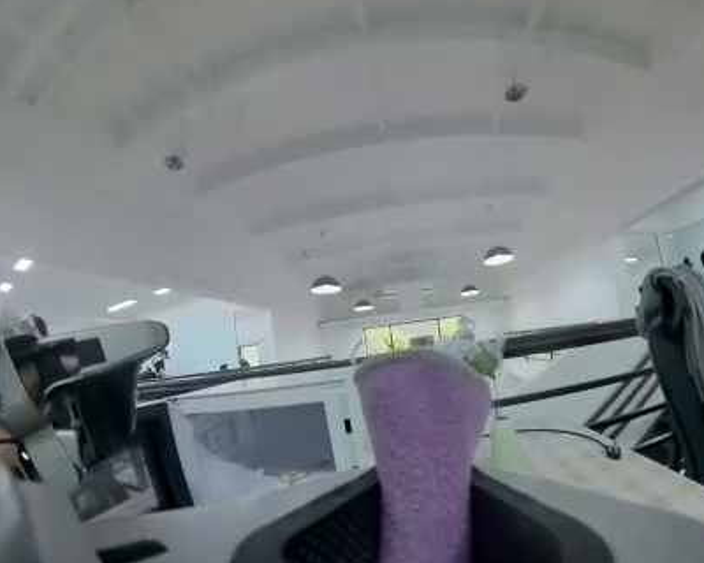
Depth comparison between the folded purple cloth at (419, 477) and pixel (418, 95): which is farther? pixel (418, 95)
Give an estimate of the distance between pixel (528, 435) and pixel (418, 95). 344.6 cm
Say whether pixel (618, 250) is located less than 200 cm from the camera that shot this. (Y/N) N
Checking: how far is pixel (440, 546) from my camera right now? 5.8 cm
